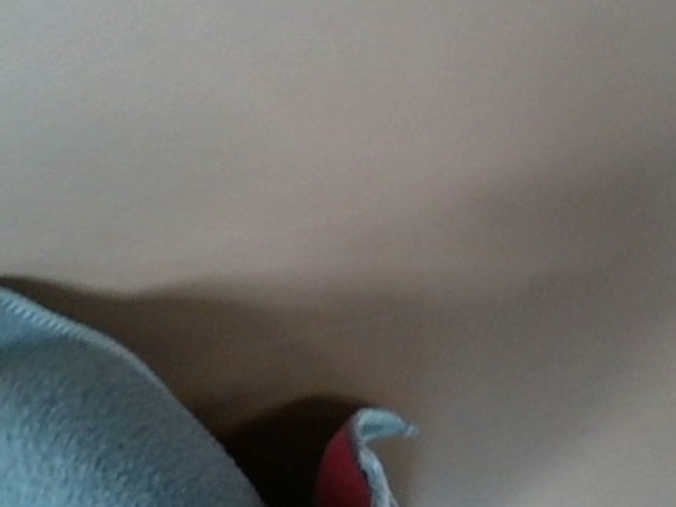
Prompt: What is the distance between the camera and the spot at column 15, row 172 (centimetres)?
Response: Depth: 23.5 centimetres.

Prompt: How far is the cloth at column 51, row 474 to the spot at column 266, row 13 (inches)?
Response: Approximately 5.1 inches.

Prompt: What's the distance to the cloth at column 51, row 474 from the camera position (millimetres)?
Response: Roughly 215 millimetres.

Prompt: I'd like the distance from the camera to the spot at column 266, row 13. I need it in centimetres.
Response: It's roughly 21.0 centimetres from the lens.

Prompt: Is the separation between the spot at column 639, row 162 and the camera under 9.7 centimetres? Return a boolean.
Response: False

